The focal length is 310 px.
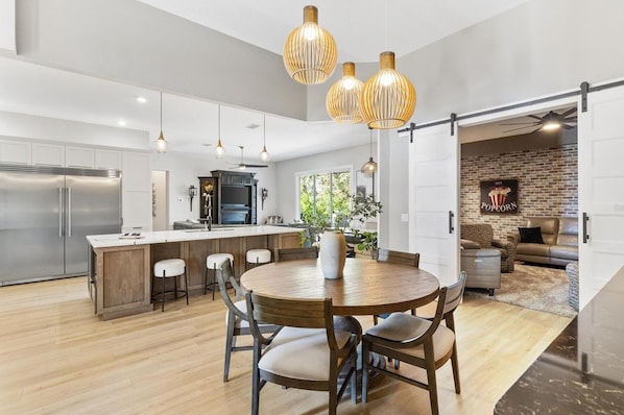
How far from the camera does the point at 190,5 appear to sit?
3.15m

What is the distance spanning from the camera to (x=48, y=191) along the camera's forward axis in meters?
5.30

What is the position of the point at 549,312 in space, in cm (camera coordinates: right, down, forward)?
(271, 120, 344)

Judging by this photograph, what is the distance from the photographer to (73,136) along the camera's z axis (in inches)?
221

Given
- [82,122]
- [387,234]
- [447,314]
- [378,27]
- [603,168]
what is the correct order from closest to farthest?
[447,314] < [603,168] < [378,27] < [387,234] < [82,122]

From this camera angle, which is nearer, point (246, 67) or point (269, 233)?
point (246, 67)

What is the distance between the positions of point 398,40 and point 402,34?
12 centimetres

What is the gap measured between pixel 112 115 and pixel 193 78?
2.78 meters

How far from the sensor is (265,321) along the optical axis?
1.53m

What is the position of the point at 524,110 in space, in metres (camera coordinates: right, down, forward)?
(2.20, -1.01, 3.12)

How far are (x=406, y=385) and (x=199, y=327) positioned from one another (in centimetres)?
213

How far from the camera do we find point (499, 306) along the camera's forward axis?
3.70 meters

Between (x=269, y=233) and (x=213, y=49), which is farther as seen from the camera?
(x=269, y=233)

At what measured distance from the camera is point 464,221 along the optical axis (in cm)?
812

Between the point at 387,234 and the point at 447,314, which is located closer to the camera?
the point at 447,314

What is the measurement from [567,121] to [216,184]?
8132 millimetres

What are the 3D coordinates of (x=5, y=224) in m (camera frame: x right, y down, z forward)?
(-4.94, 0.28, 5.02)

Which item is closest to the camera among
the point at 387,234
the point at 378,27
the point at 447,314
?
the point at 447,314

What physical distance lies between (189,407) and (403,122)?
2.41 m

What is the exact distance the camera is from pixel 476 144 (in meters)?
6.73

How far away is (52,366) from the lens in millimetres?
2473

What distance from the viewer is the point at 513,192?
7.14m

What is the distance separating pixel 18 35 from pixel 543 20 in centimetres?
474
